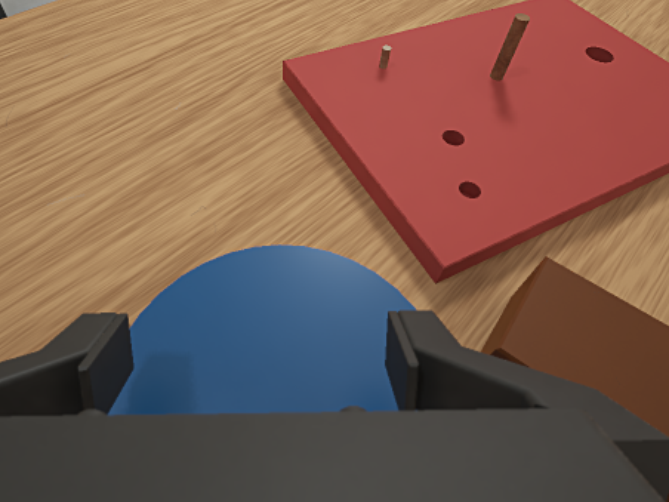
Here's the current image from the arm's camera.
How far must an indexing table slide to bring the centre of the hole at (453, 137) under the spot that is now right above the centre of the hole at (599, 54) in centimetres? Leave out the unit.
11
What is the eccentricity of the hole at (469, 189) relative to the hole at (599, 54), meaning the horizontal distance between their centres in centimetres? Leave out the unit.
13
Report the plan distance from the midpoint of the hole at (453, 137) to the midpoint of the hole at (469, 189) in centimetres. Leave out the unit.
3
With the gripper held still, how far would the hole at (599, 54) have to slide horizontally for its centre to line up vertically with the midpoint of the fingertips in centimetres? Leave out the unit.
23
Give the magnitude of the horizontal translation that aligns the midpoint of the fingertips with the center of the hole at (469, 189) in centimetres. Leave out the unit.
10
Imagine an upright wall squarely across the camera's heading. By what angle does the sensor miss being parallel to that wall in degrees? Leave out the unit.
57
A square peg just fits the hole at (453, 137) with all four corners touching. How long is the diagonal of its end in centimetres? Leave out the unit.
1
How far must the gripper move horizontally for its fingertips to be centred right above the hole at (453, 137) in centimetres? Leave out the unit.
12
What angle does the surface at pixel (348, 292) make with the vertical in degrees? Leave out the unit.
90
